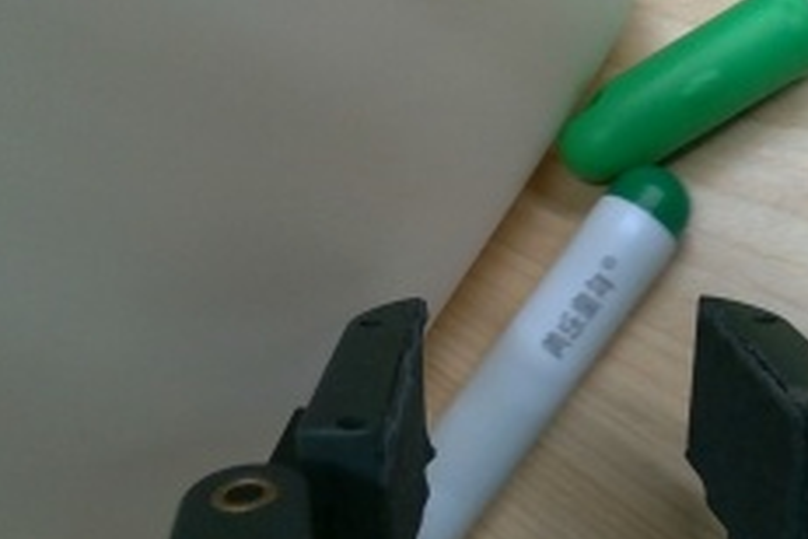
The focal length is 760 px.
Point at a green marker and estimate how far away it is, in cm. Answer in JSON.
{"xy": [543, 358], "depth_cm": 12.2}
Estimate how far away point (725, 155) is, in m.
0.136
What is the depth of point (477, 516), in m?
0.123
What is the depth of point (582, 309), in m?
0.123
